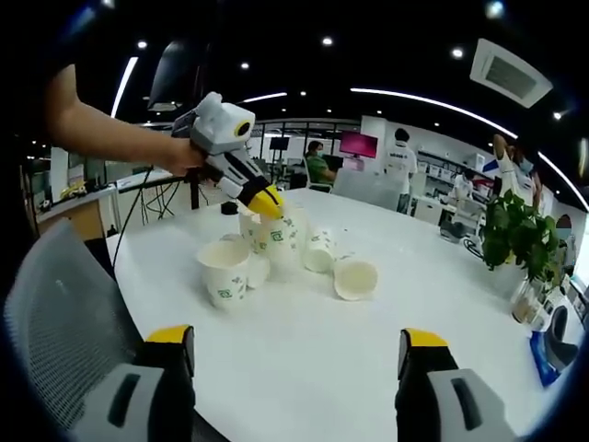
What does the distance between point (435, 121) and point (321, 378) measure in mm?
5347

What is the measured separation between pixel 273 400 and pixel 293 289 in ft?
0.622

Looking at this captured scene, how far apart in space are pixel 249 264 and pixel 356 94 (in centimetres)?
442.7

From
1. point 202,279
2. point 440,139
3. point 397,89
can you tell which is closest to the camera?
point 202,279

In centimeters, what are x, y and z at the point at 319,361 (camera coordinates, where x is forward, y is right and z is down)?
(19.0, 3.0, 14.9)

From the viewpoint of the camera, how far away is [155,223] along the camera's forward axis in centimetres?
49.8

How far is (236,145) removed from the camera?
0.824 ft

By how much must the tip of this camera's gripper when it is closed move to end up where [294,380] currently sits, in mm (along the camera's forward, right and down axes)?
(36, -12, 102)

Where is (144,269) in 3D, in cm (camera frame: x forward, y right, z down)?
(29.1, -29.3, 7.0)

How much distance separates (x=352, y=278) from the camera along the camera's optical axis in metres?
0.302

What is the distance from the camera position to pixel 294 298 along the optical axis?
0.292m

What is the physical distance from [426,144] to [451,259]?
15.005 ft

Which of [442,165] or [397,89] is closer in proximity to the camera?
[397,89]

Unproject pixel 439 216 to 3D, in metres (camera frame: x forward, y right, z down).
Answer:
(2.223, 2.089, -0.242)

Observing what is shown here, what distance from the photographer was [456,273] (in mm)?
397

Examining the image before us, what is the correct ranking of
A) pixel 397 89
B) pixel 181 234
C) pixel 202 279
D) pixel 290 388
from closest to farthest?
pixel 290 388, pixel 202 279, pixel 181 234, pixel 397 89

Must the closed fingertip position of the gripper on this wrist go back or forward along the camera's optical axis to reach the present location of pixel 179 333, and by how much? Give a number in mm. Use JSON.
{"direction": "back", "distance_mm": 49}

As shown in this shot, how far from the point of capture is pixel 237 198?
25.1 centimetres

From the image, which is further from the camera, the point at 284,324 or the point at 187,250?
the point at 187,250

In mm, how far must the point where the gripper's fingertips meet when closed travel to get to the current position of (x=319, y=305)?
167

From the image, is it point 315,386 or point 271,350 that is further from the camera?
point 271,350

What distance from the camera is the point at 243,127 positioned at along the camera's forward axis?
0.226m

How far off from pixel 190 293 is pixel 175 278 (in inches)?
2.06

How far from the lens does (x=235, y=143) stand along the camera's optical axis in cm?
24.1

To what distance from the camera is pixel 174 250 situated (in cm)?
37.3

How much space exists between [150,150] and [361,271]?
372 millimetres

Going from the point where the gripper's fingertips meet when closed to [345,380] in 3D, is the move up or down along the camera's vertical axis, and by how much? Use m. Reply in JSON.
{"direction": "down", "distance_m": 0.108}
